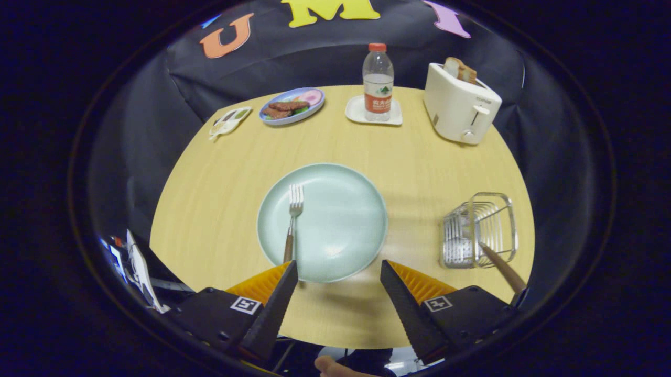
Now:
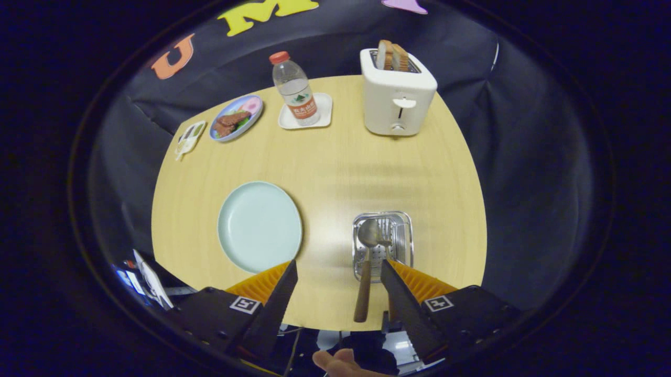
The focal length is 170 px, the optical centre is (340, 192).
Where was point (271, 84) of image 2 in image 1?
[326, 84]
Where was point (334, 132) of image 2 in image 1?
[405, 132]
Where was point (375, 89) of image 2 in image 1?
[459, 94]
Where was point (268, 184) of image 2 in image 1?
[342, 169]
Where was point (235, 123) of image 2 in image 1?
[293, 109]
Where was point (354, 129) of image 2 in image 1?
[425, 132]
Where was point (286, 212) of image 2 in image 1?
[360, 204]
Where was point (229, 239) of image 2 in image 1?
[268, 231]
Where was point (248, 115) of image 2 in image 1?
[308, 105]
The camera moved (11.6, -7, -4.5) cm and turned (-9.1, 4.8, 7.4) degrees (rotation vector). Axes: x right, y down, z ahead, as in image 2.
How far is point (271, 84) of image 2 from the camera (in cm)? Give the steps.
Match in image 1: (326, 84)
Lens distortion: too large to triangulate
Depth ≈ 52.5 cm
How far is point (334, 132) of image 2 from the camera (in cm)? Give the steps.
Match in image 1: (405, 132)
Lens distortion: too large to triangulate
Depth ≈ 37.8 cm
